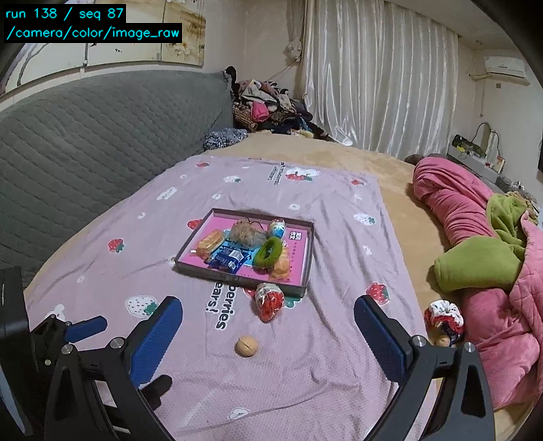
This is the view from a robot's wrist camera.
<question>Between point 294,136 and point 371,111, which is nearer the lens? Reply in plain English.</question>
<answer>That would be point 294,136.</answer>
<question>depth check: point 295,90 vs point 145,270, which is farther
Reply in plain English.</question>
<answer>Point 295,90, it's more distant.</answer>
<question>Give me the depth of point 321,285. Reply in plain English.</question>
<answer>The depth is 0.44 m.</answer>
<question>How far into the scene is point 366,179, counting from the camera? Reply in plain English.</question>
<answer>Somewhere near 0.90 m.</answer>
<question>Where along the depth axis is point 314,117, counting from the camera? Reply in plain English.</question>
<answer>Maybe 2.21 m.</answer>
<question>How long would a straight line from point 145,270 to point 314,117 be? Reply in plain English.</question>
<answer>About 2.50 m, straight-line.</answer>
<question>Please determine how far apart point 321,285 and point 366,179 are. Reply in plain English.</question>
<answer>Just about 0.69 m.</answer>
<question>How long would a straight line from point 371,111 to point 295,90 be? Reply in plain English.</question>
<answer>Around 0.99 m.</answer>
